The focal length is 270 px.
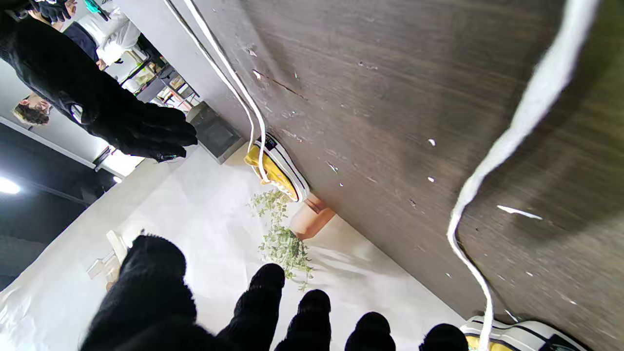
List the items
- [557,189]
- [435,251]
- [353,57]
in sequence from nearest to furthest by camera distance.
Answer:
[557,189], [353,57], [435,251]

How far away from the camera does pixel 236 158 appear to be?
79.3 cm

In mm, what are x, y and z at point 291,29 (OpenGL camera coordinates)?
(-7, 98, -163)

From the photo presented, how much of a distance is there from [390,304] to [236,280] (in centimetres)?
35.8

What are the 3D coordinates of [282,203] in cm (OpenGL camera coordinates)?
(-5.1, -3.6, -68.8)

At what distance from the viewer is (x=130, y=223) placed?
83.6 cm

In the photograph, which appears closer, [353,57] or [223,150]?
[353,57]

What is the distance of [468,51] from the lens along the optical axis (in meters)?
0.08

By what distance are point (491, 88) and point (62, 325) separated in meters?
1.13

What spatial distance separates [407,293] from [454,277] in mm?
214

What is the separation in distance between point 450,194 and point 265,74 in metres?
0.20

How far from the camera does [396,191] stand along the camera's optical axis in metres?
0.24

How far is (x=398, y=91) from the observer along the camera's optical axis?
128 mm

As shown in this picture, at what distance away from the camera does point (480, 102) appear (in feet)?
0.31

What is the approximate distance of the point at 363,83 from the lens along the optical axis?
0.484 ft

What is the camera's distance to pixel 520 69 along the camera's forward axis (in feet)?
0.25

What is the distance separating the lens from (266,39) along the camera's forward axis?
0.677 ft

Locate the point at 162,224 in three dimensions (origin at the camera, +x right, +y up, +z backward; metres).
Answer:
(-0.418, -0.103, -0.797)

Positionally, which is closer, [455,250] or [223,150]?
[455,250]

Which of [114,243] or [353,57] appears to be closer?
[353,57]

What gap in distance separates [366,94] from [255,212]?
23.14 inches

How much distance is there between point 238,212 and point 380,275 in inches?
15.64

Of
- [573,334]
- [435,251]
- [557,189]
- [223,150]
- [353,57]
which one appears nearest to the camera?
[557,189]
